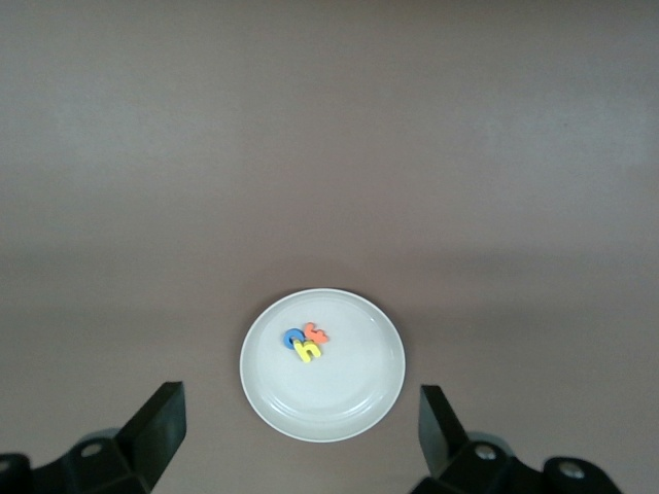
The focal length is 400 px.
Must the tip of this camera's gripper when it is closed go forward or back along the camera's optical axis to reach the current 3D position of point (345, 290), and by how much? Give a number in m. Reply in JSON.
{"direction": "forward", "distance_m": 0.324}

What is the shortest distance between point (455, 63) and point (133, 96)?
0.364 m

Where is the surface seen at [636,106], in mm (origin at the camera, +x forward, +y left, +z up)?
(461, -356, 166)

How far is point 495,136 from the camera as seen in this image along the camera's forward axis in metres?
0.462

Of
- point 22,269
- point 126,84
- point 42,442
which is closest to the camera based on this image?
point 126,84

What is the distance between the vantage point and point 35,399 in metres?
0.499

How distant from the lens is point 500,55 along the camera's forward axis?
1.467 feet

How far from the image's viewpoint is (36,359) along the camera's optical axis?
490 mm

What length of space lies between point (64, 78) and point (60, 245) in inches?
7.43

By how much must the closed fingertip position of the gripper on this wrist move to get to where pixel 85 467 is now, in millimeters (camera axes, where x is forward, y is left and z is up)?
(-65, 51, 5)

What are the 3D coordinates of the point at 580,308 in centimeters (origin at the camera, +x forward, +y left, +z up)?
(50.1, -31.5, -7.6)

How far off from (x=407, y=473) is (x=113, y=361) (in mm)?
410

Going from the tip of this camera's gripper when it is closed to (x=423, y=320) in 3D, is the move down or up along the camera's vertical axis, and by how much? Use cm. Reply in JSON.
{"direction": "down", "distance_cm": 3.0}

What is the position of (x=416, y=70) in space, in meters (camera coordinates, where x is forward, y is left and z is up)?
(0.447, -0.095, 0.201)

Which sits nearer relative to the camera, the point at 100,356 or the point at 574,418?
the point at 100,356

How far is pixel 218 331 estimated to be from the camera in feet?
1.615

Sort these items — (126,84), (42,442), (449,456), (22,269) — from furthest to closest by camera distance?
(42,442) → (22,269) → (126,84) → (449,456)

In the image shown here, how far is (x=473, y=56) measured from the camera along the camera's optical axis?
1.465 ft

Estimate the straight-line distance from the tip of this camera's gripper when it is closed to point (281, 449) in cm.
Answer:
41.6

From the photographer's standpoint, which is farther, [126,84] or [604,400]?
[604,400]

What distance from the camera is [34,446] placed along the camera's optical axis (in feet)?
1.672

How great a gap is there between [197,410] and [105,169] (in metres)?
0.316

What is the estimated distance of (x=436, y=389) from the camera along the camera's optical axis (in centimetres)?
14.1

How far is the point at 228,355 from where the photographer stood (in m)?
0.498

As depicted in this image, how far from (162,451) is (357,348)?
1.261 ft

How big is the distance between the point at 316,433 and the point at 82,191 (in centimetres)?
40.6

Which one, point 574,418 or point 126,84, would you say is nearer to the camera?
point 126,84
